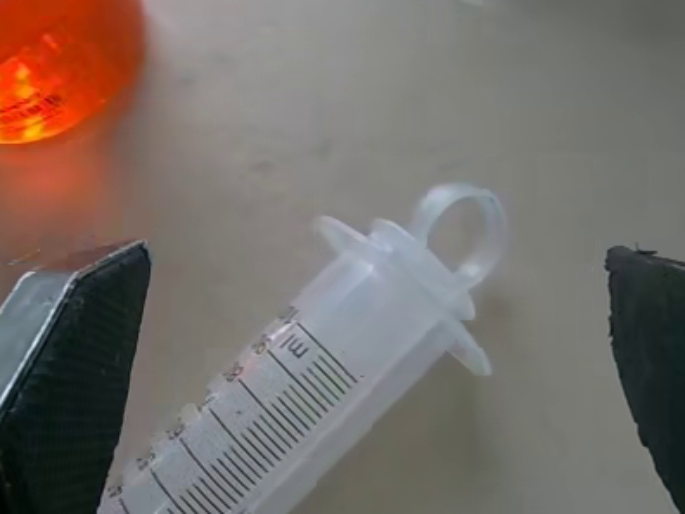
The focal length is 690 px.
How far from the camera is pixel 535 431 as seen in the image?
146 mm

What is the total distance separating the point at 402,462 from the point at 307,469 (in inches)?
0.80

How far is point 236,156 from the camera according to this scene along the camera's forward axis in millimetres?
186

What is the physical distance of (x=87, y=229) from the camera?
0.187 m

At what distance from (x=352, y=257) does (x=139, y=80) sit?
9.2 cm

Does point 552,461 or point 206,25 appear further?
point 206,25

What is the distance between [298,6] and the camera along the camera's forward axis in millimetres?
204

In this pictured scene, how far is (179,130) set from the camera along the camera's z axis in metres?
0.192

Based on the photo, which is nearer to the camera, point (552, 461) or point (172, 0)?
point (552, 461)

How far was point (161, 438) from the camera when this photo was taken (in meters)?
0.153

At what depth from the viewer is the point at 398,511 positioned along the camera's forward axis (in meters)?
0.143

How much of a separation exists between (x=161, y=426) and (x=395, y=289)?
0.062 m

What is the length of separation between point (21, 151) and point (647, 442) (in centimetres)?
18.5

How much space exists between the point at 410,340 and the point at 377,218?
3.2cm

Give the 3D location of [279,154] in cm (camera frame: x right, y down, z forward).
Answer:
(-1.7, -2.8, 18.3)

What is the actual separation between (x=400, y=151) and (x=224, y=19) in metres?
0.074

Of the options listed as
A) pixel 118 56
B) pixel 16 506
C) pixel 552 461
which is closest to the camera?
pixel 16 506

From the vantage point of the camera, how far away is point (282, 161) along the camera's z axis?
182 mm

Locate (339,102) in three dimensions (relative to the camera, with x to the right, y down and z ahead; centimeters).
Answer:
(-0.1, -4.2, 18.7)

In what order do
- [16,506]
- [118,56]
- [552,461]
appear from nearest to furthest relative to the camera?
[16,506] → [552,461] → [118,56]

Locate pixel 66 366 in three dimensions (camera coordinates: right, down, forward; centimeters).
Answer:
(-2.8, 1.1, 6.9)

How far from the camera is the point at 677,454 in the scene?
82 millimetres
